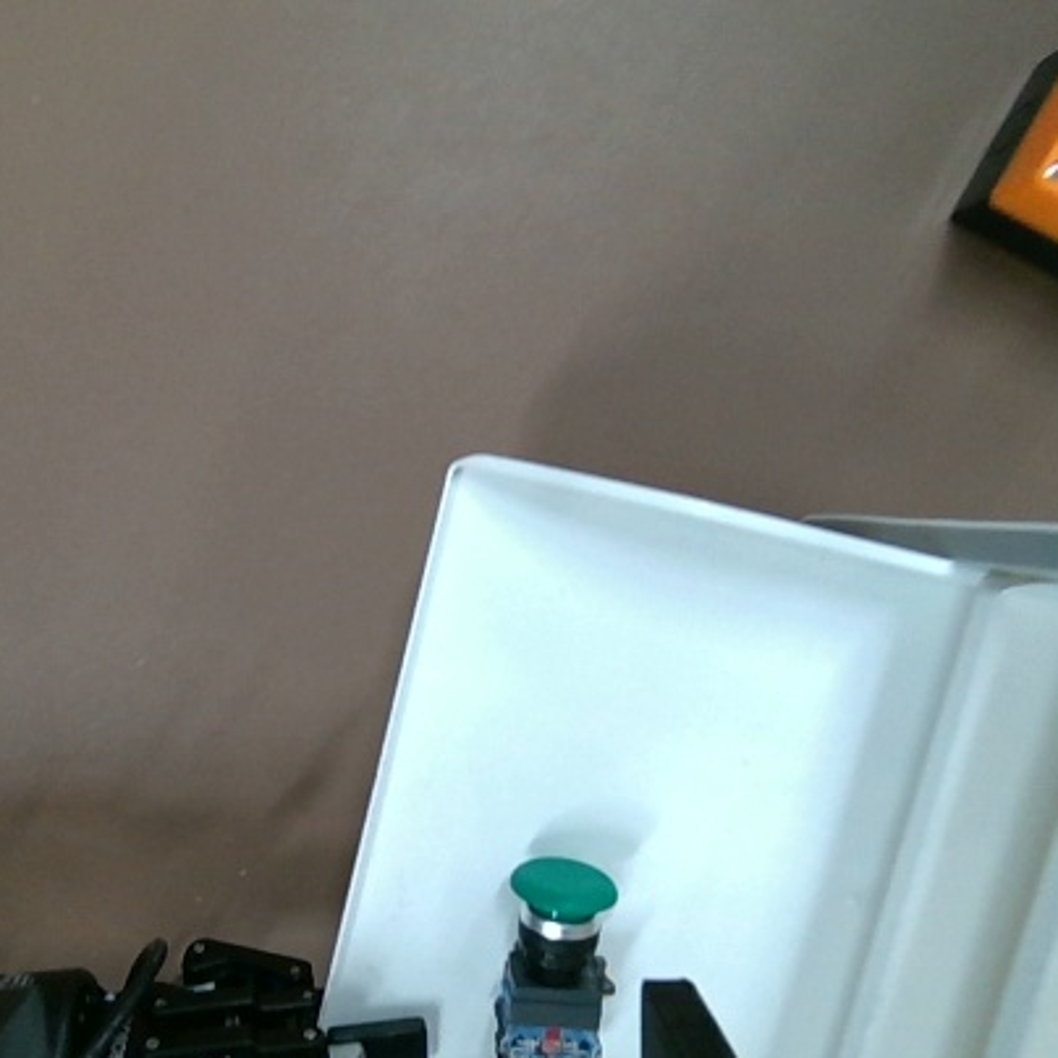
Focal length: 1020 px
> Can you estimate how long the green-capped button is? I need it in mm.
37
